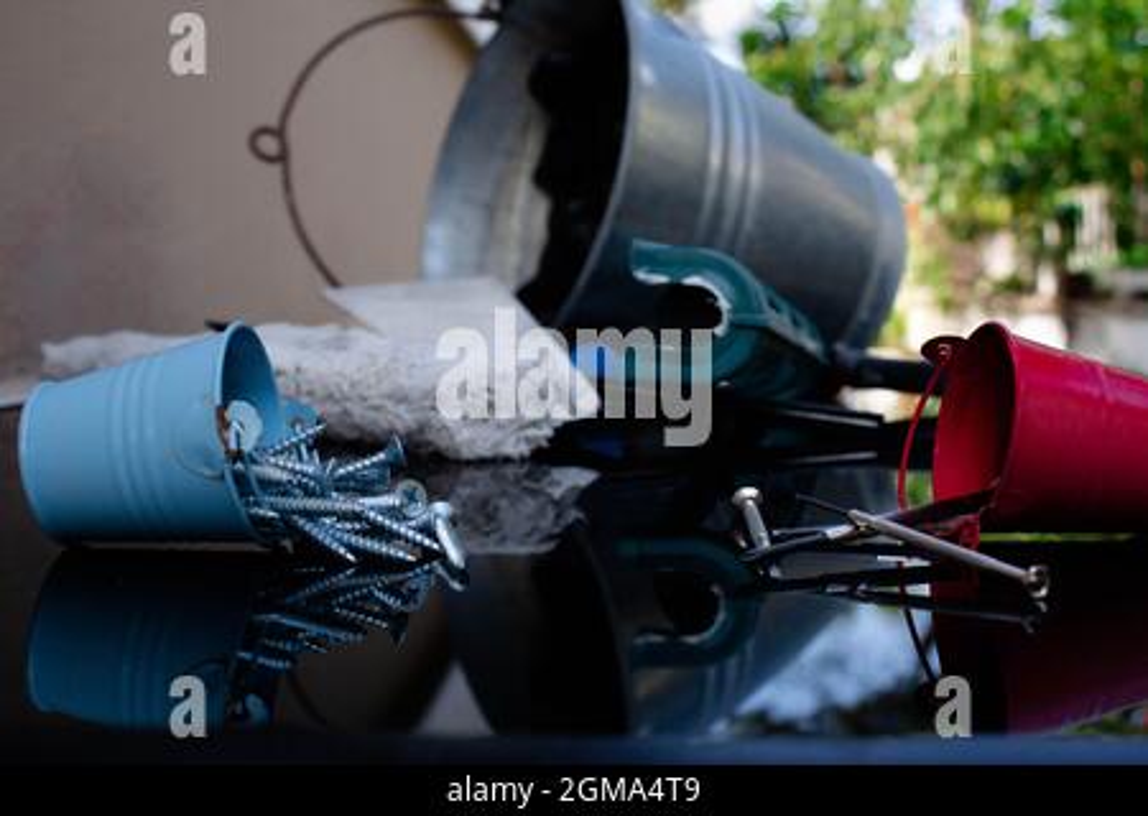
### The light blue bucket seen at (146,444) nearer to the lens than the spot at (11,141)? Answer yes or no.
Yes.

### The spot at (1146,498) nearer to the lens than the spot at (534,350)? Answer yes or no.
Yes.

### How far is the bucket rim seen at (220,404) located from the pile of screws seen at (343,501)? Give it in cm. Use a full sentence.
The actual distance between the bucket rim seen at (220,404) and the pile of screws seen at (343,501) is close to 4.0 cm.

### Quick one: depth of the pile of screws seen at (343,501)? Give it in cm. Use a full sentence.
The distance between the lens and the pile of screws seen at (343,501) is 44.9 cm.

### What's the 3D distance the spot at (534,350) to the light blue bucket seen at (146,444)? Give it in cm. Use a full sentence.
The estimated distance from the light blue bucket seen at (146,444) to the spot at (534,350) is 23.0 cm.

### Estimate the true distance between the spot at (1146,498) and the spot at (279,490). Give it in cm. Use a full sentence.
The segment joining the spot at (1146,498) and the spot at (279,490) has a length of 22.1 cm.

